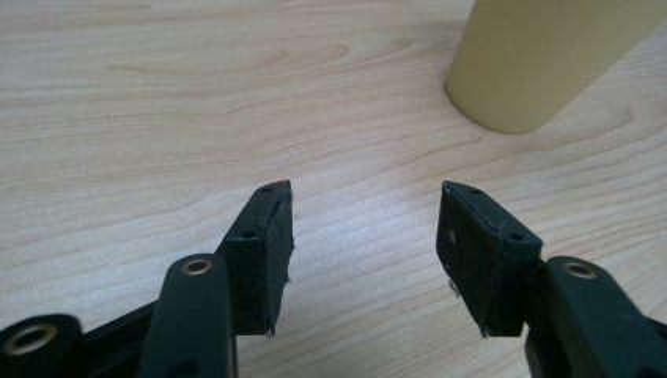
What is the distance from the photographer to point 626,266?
0.17 m

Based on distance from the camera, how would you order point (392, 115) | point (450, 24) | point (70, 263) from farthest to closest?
point (450, 24) → point (392, 115) → point (70, 263)

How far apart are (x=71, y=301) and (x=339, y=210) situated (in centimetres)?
10.7

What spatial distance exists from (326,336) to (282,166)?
3.16 inches

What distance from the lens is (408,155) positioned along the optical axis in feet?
0.60

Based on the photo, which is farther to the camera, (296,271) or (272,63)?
(272,63)

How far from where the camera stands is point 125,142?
16.0 centimetres

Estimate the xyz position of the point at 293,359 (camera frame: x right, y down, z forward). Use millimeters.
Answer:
(-14, 61, 122)

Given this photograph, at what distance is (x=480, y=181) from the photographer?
7.16 inches

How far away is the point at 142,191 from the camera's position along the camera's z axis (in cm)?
14.8

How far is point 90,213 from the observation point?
13.9cm

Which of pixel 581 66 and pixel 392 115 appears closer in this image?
pixel 581 66

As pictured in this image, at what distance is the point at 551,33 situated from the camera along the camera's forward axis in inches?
5.91

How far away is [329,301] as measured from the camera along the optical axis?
0.443ft

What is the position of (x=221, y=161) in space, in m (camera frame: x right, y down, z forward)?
(-0.054, -0.013, 0.163)

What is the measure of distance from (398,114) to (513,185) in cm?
7.4

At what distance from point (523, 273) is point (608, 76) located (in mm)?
275
